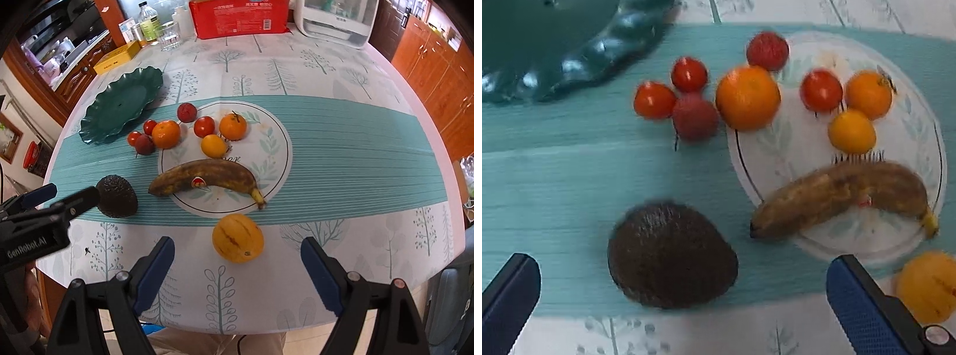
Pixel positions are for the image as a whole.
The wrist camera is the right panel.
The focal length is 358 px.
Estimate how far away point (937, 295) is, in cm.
16.7
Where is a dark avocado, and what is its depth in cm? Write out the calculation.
Location: (671, 255)
Edges: (630, 299), (709, 220)
Size in pixels = √((709 - 630)² + (299 - 220)²) = 112 px
Physical size ≈ 5.9 cm
Distance from the camera = focal length × physical size / size in pixels = 358 × 5.9 / 112 = 18.9 cm
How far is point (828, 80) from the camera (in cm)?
24.8
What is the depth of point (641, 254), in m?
0.172
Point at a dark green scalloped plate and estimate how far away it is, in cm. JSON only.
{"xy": [548, 12], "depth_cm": 29.2}
